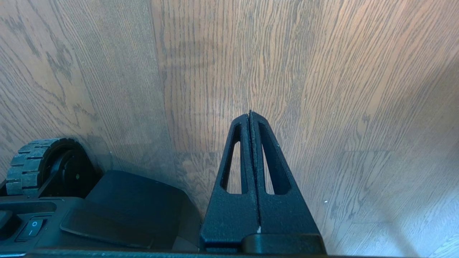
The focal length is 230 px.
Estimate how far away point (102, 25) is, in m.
0.345
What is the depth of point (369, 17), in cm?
35.1
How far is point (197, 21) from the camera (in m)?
0.346
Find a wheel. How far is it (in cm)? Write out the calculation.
Pixel: (32, 162)
Endpoints: (23, 146), (49, 175)
Apparent size = √((49 − 23)² + (175 − 146)²) = 39 px
True size ≈ 6.8 cm
Depth = focal length × true size ÷ apparent size = 230 × 6.8 ÷ 39 = 40.1 cm
